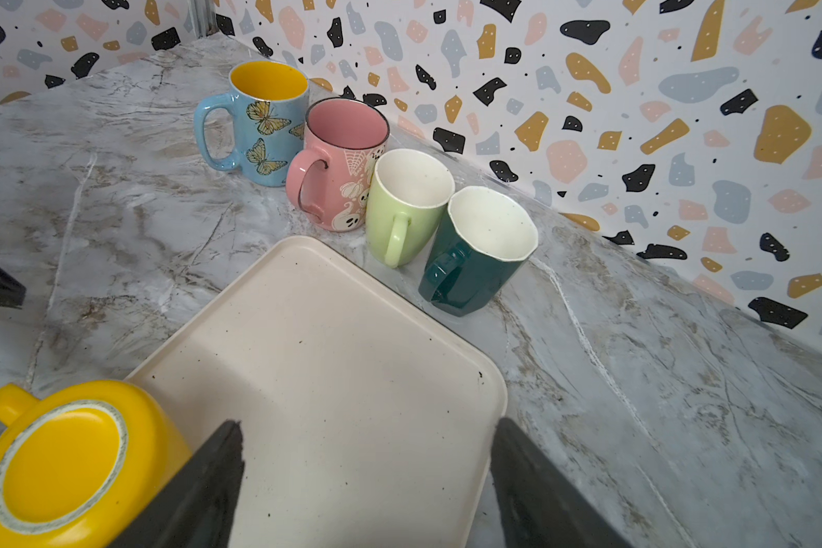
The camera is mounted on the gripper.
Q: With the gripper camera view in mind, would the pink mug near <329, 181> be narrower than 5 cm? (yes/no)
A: No.
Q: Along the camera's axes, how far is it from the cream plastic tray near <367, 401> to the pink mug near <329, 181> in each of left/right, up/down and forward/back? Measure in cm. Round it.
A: left 4 / up 19 / forward 5
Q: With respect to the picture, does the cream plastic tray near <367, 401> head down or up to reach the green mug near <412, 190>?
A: up
